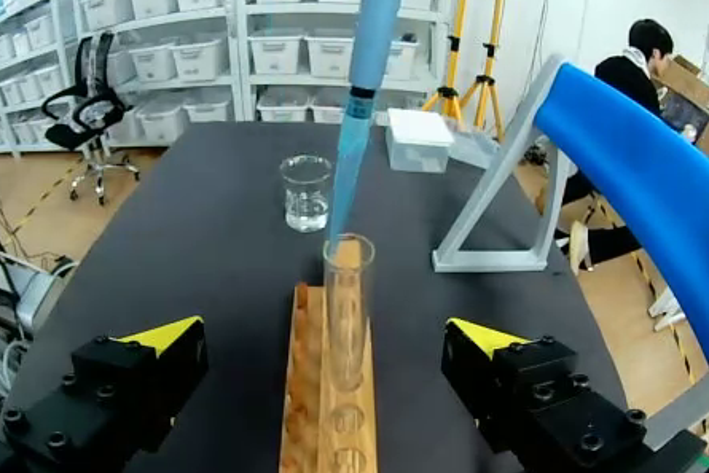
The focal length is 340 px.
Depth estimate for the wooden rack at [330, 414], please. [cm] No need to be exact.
18 centimetres
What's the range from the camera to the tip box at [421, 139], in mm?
539 millimetres
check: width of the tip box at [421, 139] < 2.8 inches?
nope
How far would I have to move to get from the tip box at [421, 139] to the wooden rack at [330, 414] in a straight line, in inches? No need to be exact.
18 inches
